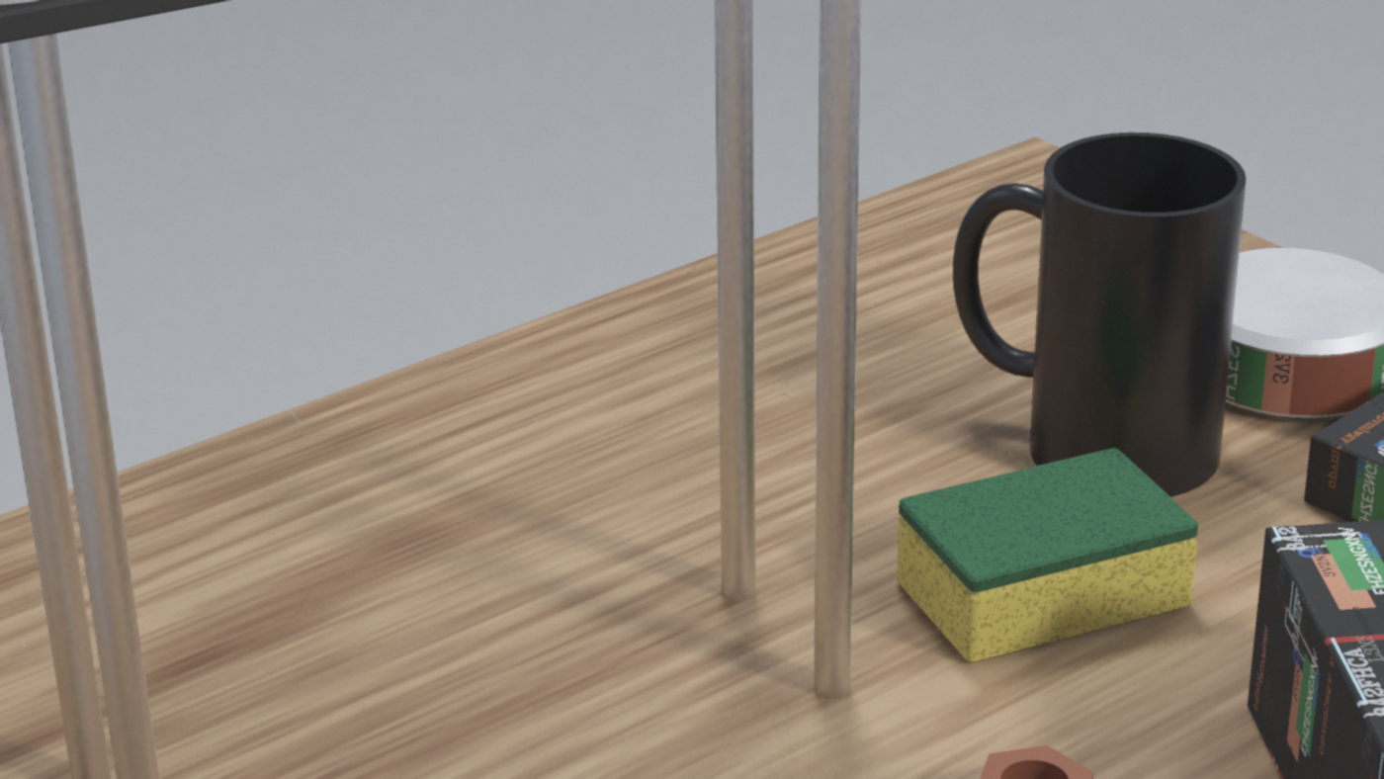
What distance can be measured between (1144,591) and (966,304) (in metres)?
0.152

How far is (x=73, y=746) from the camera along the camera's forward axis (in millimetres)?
838

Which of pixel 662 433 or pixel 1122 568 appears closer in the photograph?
pixel 1122 568

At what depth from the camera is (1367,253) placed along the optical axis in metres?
3.124

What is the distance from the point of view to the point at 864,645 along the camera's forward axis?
2.993 ft

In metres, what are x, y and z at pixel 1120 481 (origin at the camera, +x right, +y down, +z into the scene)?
(0.146, 0.032, 0.935)

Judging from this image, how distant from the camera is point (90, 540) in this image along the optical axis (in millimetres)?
733

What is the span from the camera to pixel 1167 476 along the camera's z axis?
3.234 feet

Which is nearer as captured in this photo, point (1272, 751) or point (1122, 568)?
point (1272, 751)

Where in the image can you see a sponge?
(1045,554)

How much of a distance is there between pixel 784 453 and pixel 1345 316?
0.219m

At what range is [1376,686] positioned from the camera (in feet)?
2.528

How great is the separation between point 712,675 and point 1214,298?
224mm

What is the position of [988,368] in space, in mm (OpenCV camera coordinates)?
(116, -8, 1076)

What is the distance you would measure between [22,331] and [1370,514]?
1.555 ft

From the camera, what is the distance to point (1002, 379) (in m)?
1.069

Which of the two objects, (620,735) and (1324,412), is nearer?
(620,735)

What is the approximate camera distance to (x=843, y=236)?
2.640 feet
